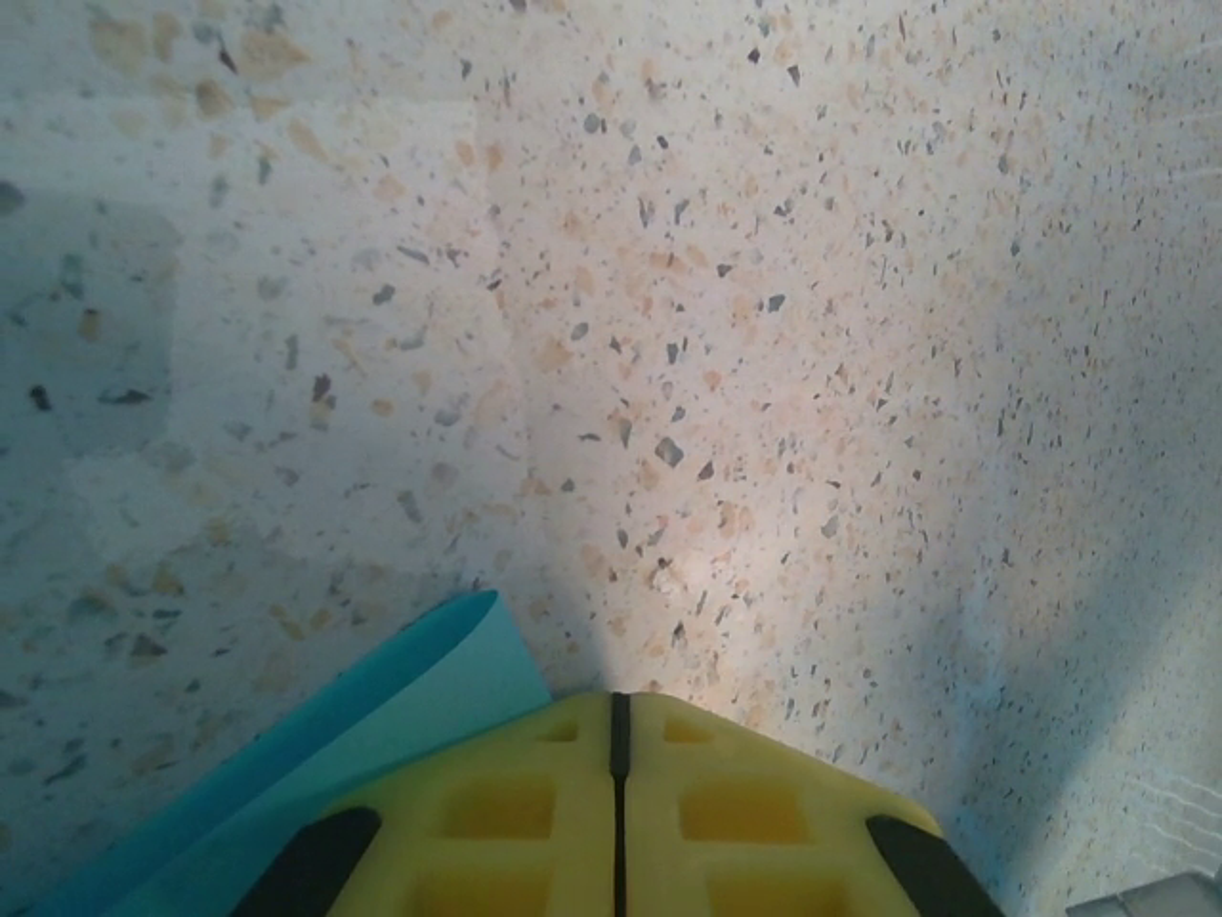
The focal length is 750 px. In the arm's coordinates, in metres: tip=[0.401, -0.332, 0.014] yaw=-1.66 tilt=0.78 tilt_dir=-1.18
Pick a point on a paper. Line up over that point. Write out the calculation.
Paper: at (455, 677)
Going straight down, the gripper lands at: (604, 721)
Gap right in the picture ≈ -0.023 m
Gap up in the picture ≈ 0.014 m
Picture right, in the arm's axes = (cos(yaw), sin(yaw)) = (cos(-1.66), sin(-1.66)) = (-0.089, -0.996)
Picture up, in the arm's axes = (-sin(yaw), cos(yaw)) = (0.996, -0.089)
Move = gap right * picture right + gap up * picture up = -0.023 * (-0.089, -0.996) + 0.014 * (0.996, -0.089) = (0.016, 0.022) m
New position = tip + move = (0.401, -0.332) + (0.016, 0.022) = (0.417, -0.310) m
Distance to move = sqrt(0.016^2 + 0.022^2) = 0.027 m
Lined up to begin with (within 0.02 m)? 0.027 >= 0.02, so no
